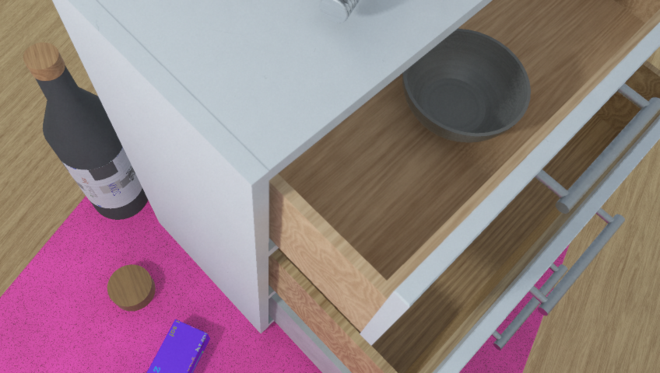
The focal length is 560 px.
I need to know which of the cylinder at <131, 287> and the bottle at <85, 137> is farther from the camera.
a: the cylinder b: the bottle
a
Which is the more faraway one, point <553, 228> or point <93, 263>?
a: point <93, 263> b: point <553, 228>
a
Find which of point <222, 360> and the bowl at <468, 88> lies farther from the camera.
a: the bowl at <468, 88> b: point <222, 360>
b
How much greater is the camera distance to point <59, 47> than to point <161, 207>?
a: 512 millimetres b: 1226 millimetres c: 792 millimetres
b
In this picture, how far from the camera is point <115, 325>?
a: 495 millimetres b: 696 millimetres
b
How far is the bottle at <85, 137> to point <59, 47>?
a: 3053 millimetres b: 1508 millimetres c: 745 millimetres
b
